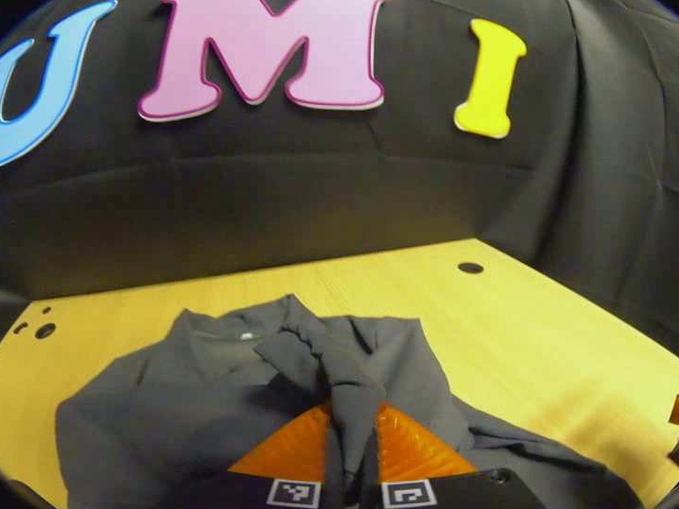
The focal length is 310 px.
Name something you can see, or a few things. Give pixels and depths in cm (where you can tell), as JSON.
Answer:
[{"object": "dark grey collared shirt", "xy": [177, 403], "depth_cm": 22.6}, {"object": "bunched grey sleeve", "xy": [322, 361]}, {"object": "wooden table", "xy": [552, 347], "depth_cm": 32.9}]

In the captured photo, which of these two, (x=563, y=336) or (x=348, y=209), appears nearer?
(x=563, y=336)

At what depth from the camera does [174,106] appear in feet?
1.08

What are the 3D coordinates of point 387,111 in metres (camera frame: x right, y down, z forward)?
(0.076, -0.268, 0.439)

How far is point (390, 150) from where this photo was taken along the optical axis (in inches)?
19.00

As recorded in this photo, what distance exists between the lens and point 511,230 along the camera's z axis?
66.0cm

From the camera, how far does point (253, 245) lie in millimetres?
518

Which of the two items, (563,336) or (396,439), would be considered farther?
(563,336)

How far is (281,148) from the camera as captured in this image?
0.43 meters

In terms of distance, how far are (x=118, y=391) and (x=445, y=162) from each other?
0.63 metres

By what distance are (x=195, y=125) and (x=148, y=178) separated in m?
0.12

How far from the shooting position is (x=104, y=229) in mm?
399

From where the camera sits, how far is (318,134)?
433 mm

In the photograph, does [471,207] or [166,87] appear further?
[471,207]

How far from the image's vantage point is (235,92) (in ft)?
1.16

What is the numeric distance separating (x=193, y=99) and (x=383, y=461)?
1.548 feet

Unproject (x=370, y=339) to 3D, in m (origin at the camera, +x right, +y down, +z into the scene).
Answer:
(0.037, 0.116, 0.347)

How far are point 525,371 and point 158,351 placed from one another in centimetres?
45.8
